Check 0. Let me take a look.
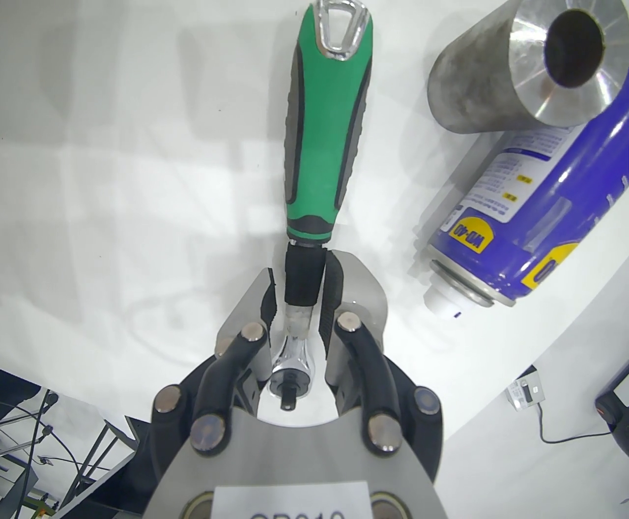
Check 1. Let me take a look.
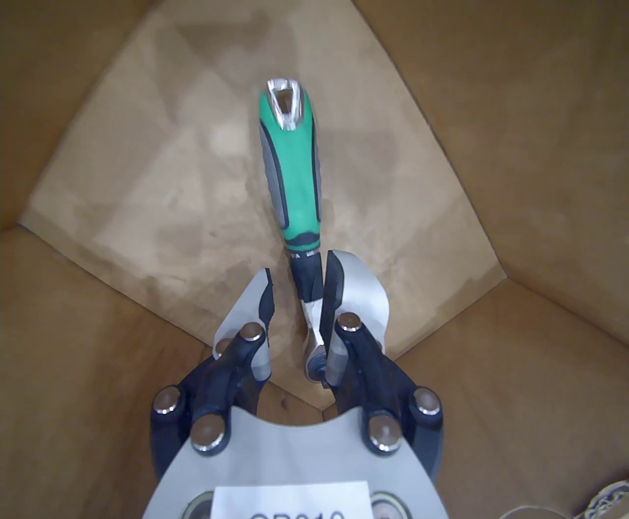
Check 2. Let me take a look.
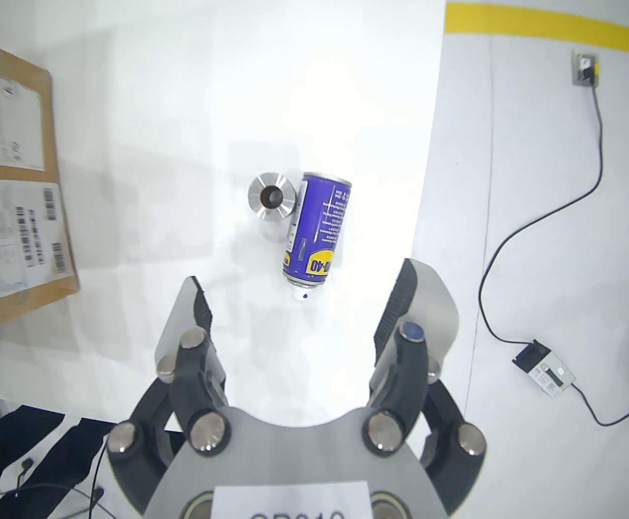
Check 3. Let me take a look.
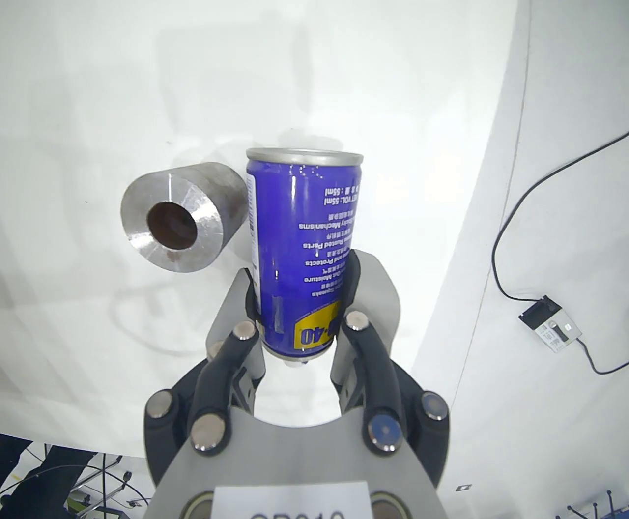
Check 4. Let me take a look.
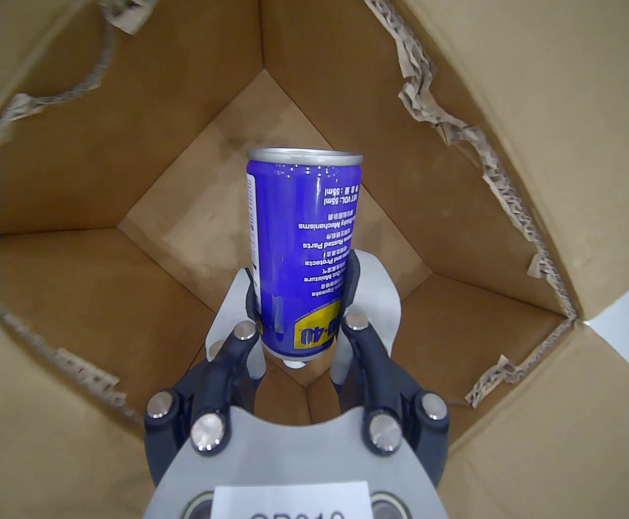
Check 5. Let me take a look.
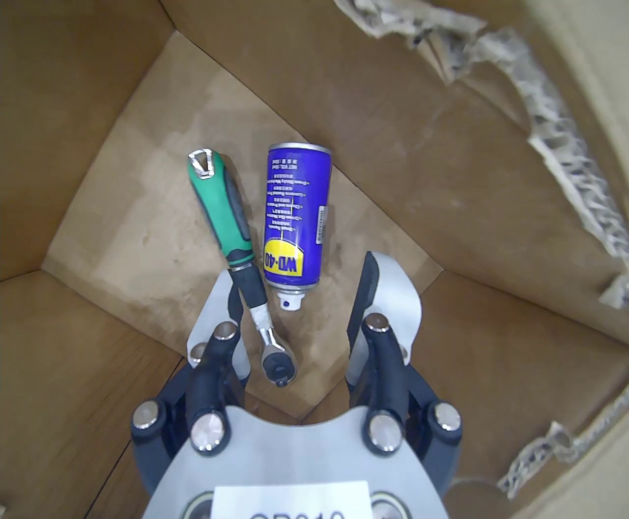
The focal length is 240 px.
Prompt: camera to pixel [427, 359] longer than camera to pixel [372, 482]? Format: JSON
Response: {"estimate": true}

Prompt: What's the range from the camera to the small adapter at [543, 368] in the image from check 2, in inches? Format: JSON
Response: {"estimate_in": 33.7}

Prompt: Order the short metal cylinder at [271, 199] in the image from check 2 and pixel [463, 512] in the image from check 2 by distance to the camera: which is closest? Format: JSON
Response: {"estimate": "short metal cylinder at [271, 199] in the image from check 2"}

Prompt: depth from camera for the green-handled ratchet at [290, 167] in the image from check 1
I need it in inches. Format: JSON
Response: {"estimate_in": 4.6}

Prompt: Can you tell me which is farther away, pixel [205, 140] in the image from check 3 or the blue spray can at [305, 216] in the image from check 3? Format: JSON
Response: {"estimate": "pixel [205, 140] in the image from check 3"}

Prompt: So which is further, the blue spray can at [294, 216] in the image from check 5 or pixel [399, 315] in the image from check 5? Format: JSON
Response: {"estimate": "blue spray can at [294, 216] in the image from check 5"}

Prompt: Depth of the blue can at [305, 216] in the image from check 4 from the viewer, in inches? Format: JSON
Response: {"estimate_in": 3.1}

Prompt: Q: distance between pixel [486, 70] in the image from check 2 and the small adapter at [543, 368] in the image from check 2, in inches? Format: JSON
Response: {"estimate_in": 43.8}

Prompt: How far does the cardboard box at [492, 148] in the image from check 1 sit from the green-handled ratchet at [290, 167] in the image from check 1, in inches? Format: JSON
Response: {"estimate_in": 4.0}

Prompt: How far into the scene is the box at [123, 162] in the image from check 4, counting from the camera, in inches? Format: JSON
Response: {"estimate_in": 6.5}

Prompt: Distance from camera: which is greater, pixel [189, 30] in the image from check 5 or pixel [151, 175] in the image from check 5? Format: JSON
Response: {"estimate": "pixel [151, 175] in the image from check 5"}

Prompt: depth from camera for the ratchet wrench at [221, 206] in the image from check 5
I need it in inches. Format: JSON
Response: {"estimate_in": 6.5}

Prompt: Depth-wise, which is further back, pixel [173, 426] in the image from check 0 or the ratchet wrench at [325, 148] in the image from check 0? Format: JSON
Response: {"estimate": "ratchet wrench at [325, 148] in the image from check 0"}

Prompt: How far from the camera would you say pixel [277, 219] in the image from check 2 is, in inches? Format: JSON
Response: {"estimate_in": 7.9}

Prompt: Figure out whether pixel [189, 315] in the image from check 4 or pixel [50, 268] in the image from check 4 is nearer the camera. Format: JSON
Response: {"estimate": "pixel [50, 268] in the image from check 4"}

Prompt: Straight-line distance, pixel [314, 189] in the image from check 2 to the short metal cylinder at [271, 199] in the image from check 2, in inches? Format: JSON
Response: {"estimate_in": 1.4}

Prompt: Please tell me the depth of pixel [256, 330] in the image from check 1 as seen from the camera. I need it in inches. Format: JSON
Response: {"estimate_in": 3.4}

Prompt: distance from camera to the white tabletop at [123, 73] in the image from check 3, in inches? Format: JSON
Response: {"estimate_in": 4.0}

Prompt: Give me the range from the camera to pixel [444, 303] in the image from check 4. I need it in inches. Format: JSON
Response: {"estimate_in": 9.5}

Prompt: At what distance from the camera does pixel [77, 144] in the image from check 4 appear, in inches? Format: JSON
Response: {"estimate_in": 4.8}

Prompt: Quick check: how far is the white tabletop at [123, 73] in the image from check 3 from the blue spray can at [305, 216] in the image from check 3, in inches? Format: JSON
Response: {"estimate_in": 4.4}

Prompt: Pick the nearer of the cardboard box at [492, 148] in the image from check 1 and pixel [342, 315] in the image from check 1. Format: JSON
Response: {"estimate": "pixel [342, 315] in the image from check 1"}

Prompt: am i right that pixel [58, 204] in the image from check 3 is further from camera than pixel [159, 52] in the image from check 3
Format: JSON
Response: {"estimate": true}

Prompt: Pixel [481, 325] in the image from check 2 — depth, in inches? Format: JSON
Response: {"estimate_in": 34.3}

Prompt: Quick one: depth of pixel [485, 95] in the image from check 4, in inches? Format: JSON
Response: {"estimate_in": 3.7}

